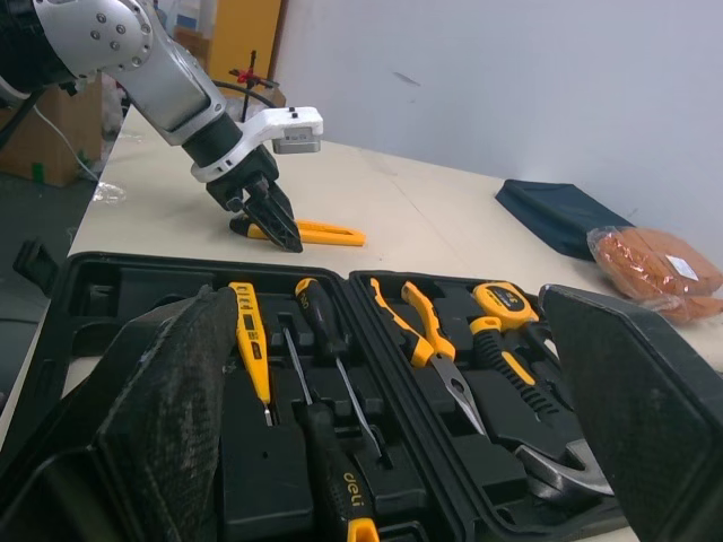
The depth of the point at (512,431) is 27.6 cm.
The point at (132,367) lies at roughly 6.0 cm from the camera.
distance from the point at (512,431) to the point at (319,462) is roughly 12.9 cm
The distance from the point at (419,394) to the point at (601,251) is 45.4 cm.
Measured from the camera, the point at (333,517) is 19.6 cm away.
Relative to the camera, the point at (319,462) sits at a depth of 22.0 cm.
